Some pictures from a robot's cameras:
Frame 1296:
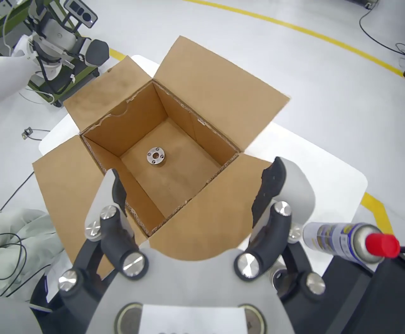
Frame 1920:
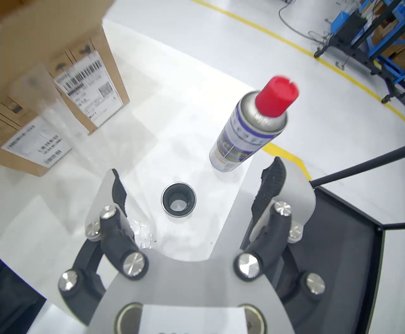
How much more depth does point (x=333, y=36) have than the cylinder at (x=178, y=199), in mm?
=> 1263 mm.
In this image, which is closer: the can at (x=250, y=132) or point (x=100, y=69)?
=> The can at (x=250, y=132).
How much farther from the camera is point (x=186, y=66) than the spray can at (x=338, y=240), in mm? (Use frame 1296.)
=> 100 mm.
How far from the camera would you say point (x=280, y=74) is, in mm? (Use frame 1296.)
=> 1369 mm.
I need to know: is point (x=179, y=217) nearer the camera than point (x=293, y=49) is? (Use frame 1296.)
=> Yes.
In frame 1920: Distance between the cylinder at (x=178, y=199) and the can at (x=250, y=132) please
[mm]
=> 181 mm.
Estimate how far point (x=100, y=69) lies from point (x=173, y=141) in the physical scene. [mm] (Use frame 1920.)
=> 171 mm.
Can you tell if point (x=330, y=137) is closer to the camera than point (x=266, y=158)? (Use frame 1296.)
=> No.
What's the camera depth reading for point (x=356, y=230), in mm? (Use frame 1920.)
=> 522 mm.
